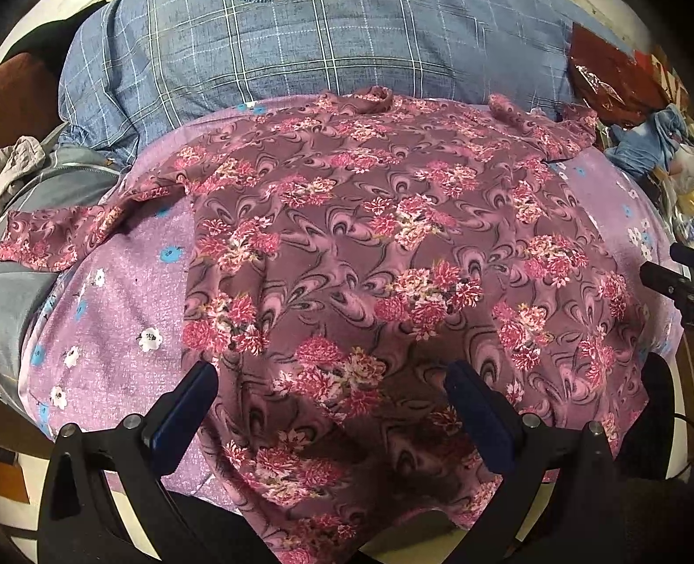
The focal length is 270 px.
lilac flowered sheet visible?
Yep.
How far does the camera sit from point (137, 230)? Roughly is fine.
9 in.
